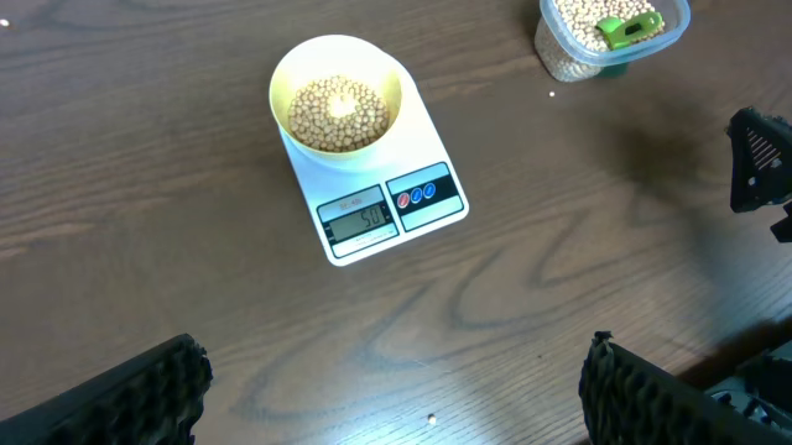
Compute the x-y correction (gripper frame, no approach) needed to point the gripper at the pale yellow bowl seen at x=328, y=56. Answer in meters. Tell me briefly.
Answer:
Shift 0.07 metres left and 0.05 metres up.
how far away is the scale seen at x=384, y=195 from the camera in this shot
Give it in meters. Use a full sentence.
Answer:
The estimated depth of the scale from the camera is 0.40 metres.
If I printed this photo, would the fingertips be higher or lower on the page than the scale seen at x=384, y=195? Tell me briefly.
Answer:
The fingertips are lower in the photo.
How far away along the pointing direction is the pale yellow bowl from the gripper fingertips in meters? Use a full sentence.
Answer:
For the fingertips to be even with the pale yellow bowl, the arm must advance 0.34 metres.
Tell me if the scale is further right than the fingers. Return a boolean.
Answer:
false
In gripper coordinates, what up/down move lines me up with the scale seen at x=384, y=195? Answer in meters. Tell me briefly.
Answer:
Shift 0.08 metres down.
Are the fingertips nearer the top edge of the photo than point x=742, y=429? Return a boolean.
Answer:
True.
